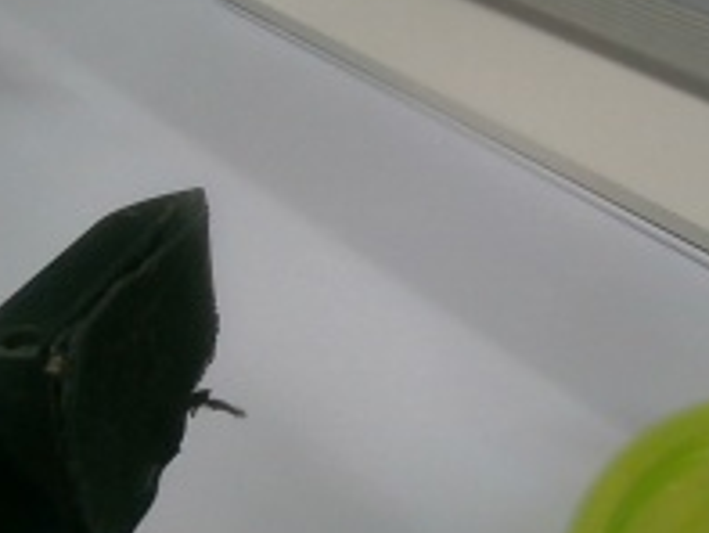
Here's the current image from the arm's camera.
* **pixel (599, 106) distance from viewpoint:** 32.3 centimeters.
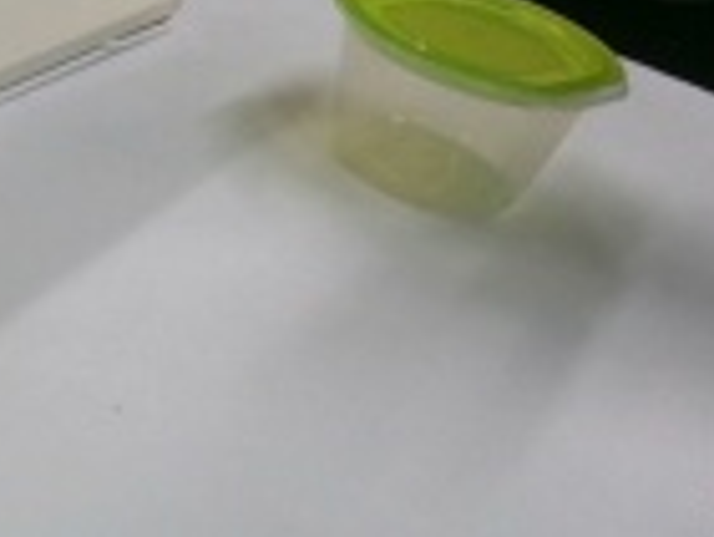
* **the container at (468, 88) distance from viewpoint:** 40.1 centimeters.
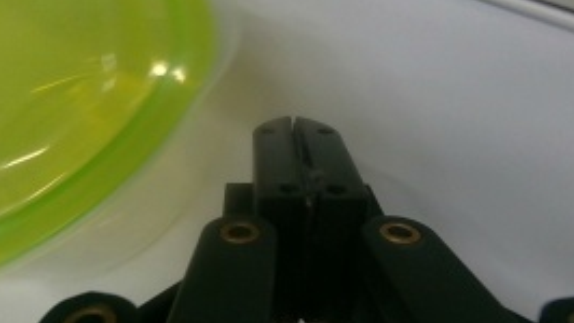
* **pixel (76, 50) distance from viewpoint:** 15.0 centimeters.
